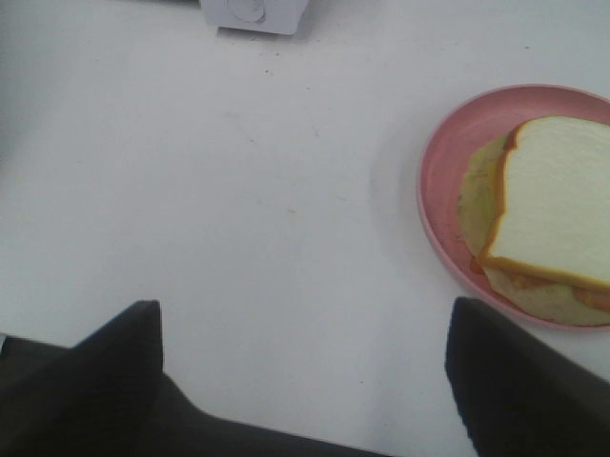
Prompt: What's the fingertip-to-target distance if the target is the round pink plate located at 437,181? (in mm)
Response: approximately 308 mm

Prompt: Which side of the fingers is the sandwich located at 558,200 on, and how far over? (in mm)
Response: 184 mm right

Prompt: how far ahead along the gripper direction is the sandwich located at 558,200
(in mm)
Response: approximately 216 mm

